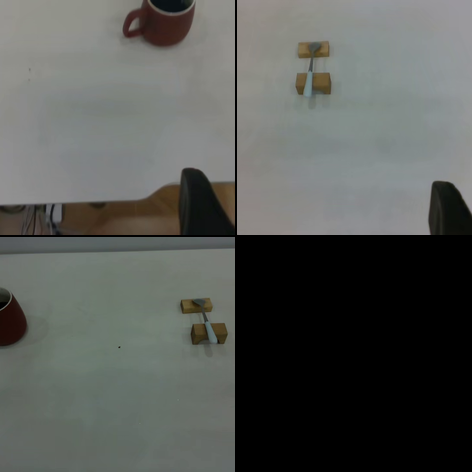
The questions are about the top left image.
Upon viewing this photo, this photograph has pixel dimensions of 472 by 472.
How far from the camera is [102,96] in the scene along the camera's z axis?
0.509 m

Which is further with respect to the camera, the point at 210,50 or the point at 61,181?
the point at 210,50

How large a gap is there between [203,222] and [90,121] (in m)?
0.417

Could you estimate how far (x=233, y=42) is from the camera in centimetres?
54.8

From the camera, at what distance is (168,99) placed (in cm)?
50.8

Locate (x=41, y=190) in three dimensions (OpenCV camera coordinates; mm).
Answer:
(-115, 110, 455)

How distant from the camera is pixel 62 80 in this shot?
20.45 inches

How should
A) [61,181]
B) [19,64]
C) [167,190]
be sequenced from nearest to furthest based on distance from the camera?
[61,181]
[167,190]
[19,64]

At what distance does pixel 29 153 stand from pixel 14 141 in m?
0.032

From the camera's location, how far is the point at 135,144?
48.0 cm

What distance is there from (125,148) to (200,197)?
0.381 metres

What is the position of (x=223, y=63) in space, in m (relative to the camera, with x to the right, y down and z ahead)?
(0.185, -0.095, 0.533)

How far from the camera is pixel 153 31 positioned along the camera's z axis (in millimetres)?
509

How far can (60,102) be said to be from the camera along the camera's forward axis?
0.505 m

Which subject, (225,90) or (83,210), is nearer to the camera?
(225,90)

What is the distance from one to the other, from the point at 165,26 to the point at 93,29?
14.1 centimetres

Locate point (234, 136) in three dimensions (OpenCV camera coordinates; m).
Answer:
(0.188, 0.031, 0.485)

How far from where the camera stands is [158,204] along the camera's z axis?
1.205 m

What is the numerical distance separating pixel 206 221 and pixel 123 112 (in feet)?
1.372

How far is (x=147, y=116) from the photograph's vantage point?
19.54 inches

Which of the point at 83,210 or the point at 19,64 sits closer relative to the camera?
the point at 19,64

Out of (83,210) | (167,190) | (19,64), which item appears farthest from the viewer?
(83,210)

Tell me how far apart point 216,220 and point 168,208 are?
1180 millimetres
